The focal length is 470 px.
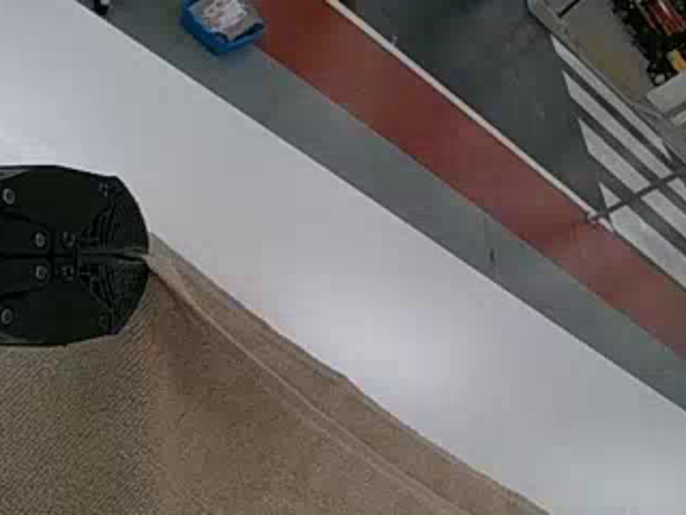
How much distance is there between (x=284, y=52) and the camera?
2.075 meters

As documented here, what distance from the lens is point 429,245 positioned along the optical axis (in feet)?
1.689

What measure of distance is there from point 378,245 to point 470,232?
189.2cm

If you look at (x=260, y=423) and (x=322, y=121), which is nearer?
(x=260, y=423)

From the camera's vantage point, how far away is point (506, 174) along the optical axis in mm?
2888

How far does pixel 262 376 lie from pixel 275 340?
0.110 ft

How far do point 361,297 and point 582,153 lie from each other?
4.226 meters

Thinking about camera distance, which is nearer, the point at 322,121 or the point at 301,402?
the point at 301,402

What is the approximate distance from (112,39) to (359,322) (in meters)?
0.322

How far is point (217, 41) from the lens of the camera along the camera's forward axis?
1718 millimetres

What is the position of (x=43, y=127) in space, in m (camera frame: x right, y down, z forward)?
(-0.207, -0.090, 0.303)

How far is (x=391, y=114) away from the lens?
2.393 meters

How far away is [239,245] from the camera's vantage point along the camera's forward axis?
14.22 inches

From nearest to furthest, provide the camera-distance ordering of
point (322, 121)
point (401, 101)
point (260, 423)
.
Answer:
point (260, 423) → point (322, 121) → point (401, 101)

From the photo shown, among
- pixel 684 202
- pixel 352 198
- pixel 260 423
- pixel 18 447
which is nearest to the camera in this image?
pixel 18 447

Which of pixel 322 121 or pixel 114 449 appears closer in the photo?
pixel 114 449

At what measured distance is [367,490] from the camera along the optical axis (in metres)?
0.325

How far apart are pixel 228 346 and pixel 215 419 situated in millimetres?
46

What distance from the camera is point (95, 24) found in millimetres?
374

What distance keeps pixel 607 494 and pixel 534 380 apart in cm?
13.3

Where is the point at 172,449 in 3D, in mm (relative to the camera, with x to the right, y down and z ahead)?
(-98, 110, 259)

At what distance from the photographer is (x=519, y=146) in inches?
128.10

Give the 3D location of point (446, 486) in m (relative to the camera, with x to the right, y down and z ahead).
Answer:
(0.081, 0.180, 0.373)
